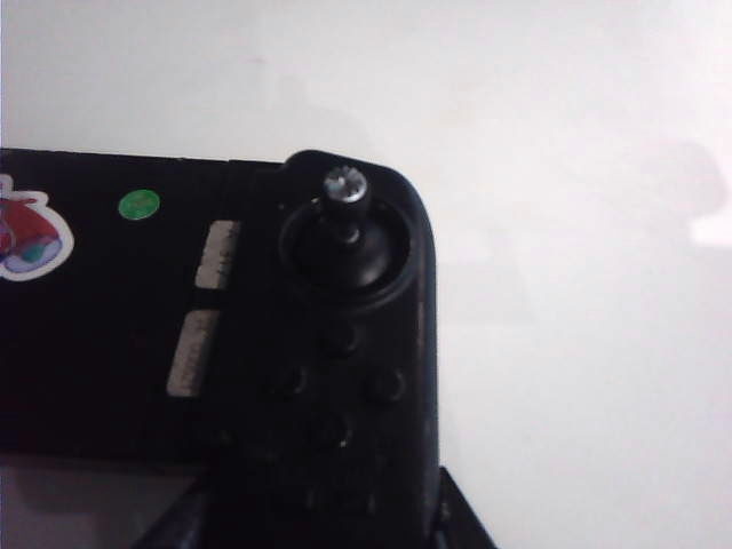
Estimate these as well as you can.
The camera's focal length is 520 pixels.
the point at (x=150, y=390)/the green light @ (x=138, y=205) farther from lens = the green light @ (x=138, y=205)
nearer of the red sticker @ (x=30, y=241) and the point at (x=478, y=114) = the red sticker @ (x=30, y=241)
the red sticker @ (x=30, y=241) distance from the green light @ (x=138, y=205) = 3 cm
